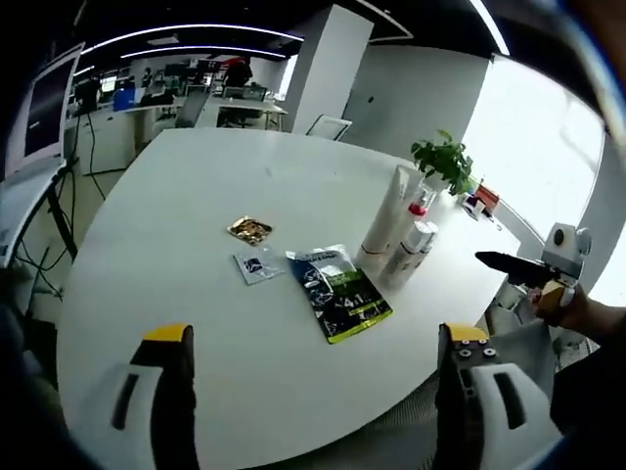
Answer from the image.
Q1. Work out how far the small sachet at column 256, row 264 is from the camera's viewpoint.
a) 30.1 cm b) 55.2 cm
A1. a

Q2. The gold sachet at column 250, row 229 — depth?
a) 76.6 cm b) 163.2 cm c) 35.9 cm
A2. c

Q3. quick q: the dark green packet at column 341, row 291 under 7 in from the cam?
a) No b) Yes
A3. a

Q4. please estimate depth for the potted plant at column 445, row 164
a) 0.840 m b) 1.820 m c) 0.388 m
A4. a

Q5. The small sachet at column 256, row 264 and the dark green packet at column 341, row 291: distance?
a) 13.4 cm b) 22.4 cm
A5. a

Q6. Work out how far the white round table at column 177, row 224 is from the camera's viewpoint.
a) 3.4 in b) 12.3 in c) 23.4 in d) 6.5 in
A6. b

